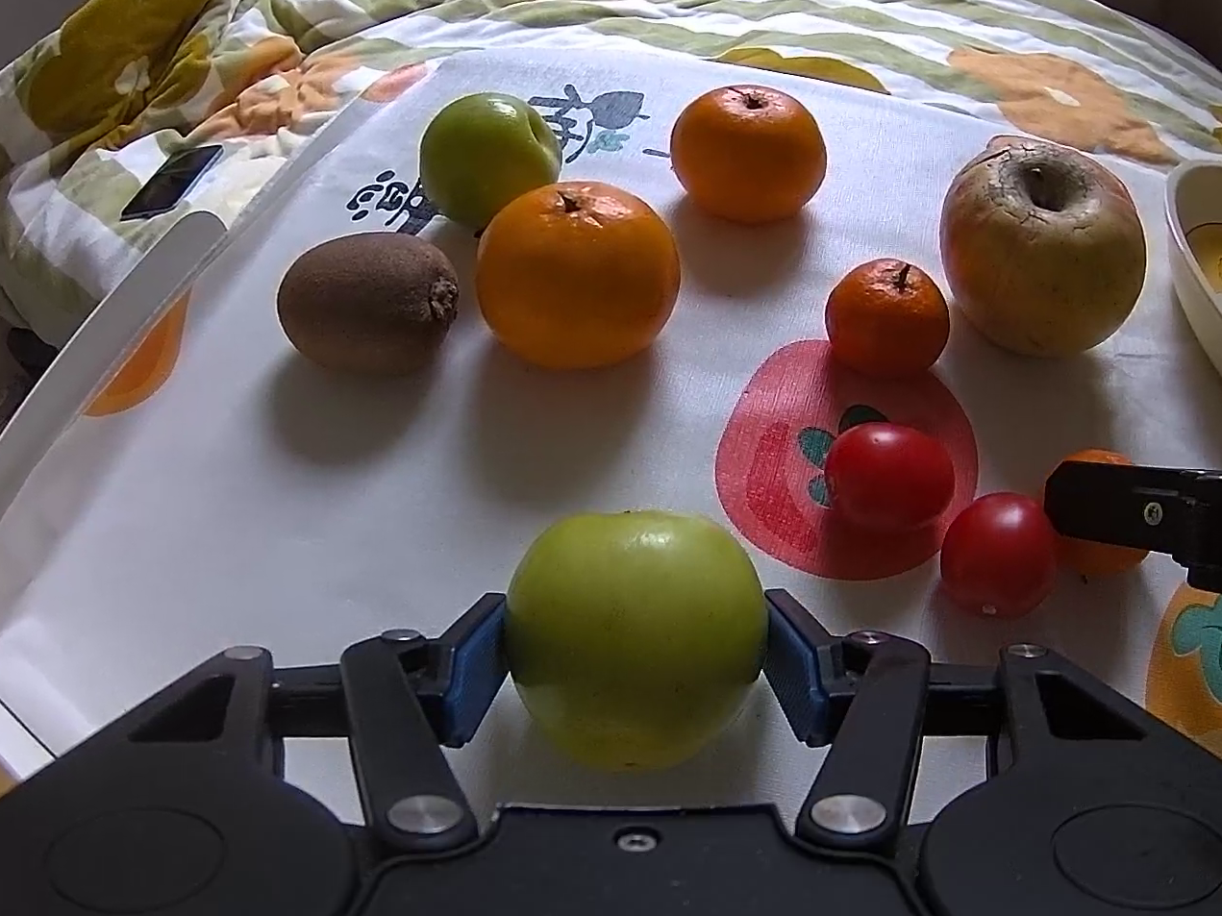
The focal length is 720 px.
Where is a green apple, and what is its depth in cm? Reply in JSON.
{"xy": [635, 618], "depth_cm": 12.0}
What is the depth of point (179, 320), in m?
0.23
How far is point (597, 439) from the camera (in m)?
0.21
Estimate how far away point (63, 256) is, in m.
0.58
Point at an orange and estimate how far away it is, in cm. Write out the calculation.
Position in the image: (577, 280)
Edges: (475, 275), (680, 275)
Span in the image = 680 - 475 = 205 px
Physical span: about 5.9 cm
Distance = focal length * physical span / span in the image = 720 * 5.9 / 205 = 20.7 cm
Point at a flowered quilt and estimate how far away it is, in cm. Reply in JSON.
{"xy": [288, 6], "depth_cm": 80.6}
